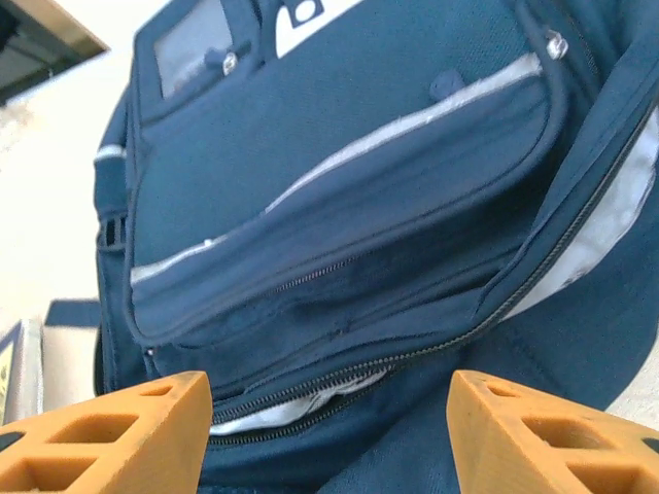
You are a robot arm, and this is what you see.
Relative to my fingers, the silver zipper slider at x=557, y=46 is on my right.
Of the bag at x=344, y=185 and the zip at x=394, y=362, the one with less distance to the fingertips is the zip.
The vertical component of the silver zipper slider at x=557, y=46's offset from the gripper axis, in the wrist image, is 2.8 inches up.
The gripper's remaining advance to be level with the silver zipper slider at x=557, y=46 is 4.4 inches.
